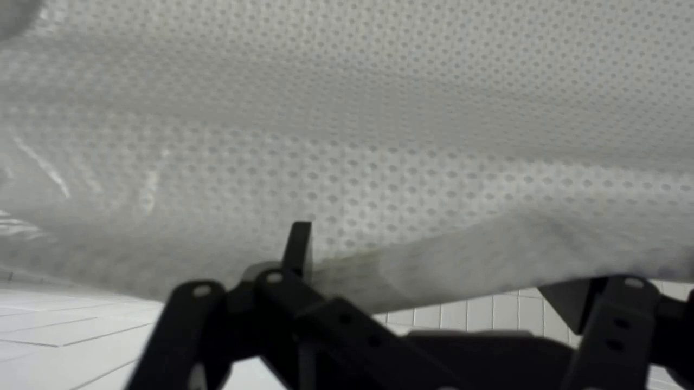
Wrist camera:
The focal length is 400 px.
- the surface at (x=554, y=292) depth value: 14 cm.
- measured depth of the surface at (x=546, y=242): 15 cm.
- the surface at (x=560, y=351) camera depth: 9 cm.
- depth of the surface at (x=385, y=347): 8 cm.
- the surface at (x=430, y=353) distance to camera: 9 cm.
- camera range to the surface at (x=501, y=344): 9 cm.
